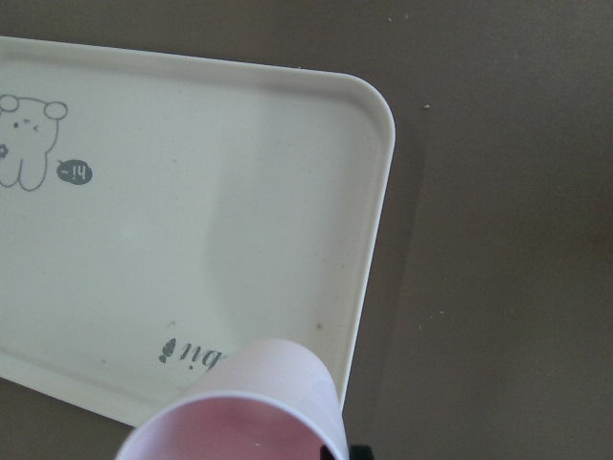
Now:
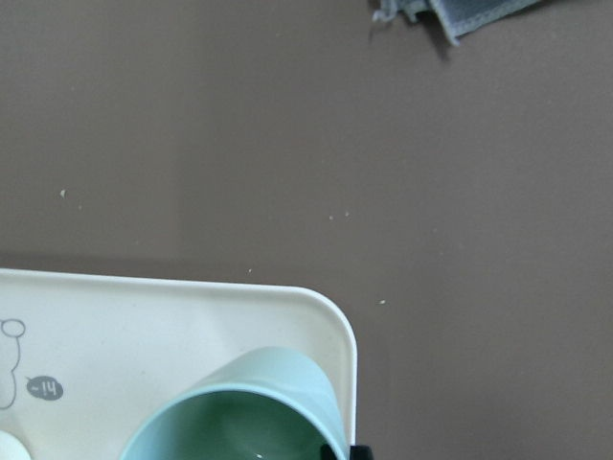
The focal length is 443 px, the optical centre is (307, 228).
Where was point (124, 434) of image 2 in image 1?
[143, 223]
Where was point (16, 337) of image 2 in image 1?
[57, 120]
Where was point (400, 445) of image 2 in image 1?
[421, 253]
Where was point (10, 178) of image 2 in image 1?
out of view
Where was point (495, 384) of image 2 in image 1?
[530, 198]
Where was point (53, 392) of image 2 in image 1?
[82, 176]
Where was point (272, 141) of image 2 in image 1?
out of view
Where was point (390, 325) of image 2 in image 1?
[432, 130]
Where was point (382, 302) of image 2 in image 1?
[427, 106]
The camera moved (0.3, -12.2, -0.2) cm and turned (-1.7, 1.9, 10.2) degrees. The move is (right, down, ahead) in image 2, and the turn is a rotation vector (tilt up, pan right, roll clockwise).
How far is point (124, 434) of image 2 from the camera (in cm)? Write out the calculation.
In image 1: (143, 223)
Lens distortion: small
Without the rotation = (143, 223) rotated by (1.7, -1.9, -10.2) degrees = (127, 241)
Disparity in y = 241 − 434 = -193 px
Pixels from centre = 241 − 228 = 13 px
Depth = (focal length × move down − pixels from centre × move ahead) ÷ disparity = (443 × (-12.2) − 13 × (-0.2)) ÷ (-193) = (-5404.6 − (-2.6)) ÷ (-193) = -5402 ÷ (-193) = 28.0 cm
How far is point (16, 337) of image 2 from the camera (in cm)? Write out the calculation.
In image 1: (57, 120)
Lens distortion: small
Without the rotation = (57, 120) rotated by (1.7, -1.9, -10.2) degrees = (19, 152)
Disparity in y = 152 − 337 = -185 px
Pixels from centre = 152 − 228 = -76 px
Depth = (focal length × move down − pixels from centre × move ahead) ÷ disparity = (443 × (-12.2) − (-76) × (-0.2)) ÷ (-185) = (-5404.6 − 15.2) ÷ (-185) = -5419.8 ÷ (-185) = 29.3 cm
